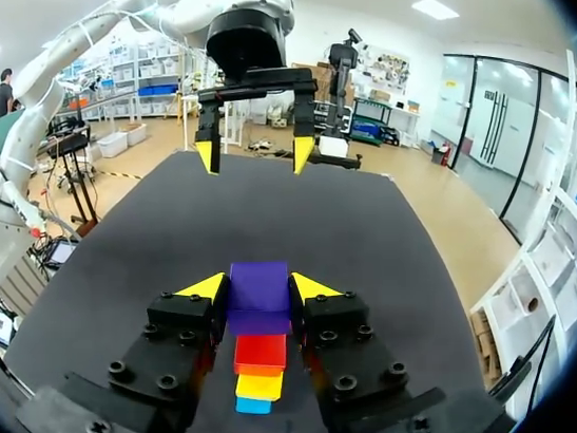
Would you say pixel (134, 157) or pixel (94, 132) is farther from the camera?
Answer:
pixel (94, 132)
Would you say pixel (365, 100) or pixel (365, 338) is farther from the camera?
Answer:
pixel (365, 100)
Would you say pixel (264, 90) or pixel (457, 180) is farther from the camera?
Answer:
pixel (457, 180)
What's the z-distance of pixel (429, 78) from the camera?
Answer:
3.34 m
